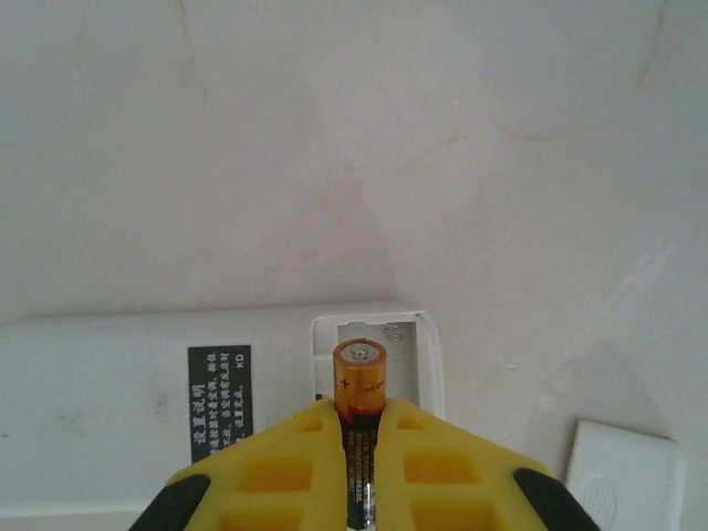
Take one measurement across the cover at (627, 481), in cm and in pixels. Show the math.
Physical size ≈ 3.5 cm
Edges: (568, 469), (684, 493)
Apparent size = √((684 - 568)² + (493 - 469)²) = 118 px
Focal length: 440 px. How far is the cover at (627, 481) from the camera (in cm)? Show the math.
Depth = focal length × physical size / apparent size = 440 × 3.5 / 118 = 13.1 cm
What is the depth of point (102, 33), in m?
0.14
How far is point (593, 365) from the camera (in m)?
0.14
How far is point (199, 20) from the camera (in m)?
0.14
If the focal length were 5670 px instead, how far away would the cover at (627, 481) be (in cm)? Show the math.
Depth = focal length × physical size / apparent size = 5670 × 3.5 / 118 = 168.2 cm
